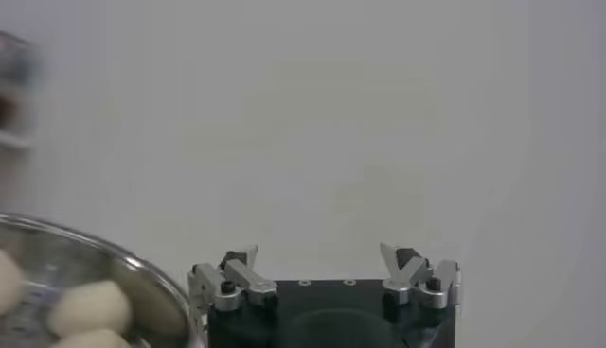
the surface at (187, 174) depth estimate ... 689 mm
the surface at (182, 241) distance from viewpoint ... 652 mm
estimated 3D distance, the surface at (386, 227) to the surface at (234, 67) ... 500 mm
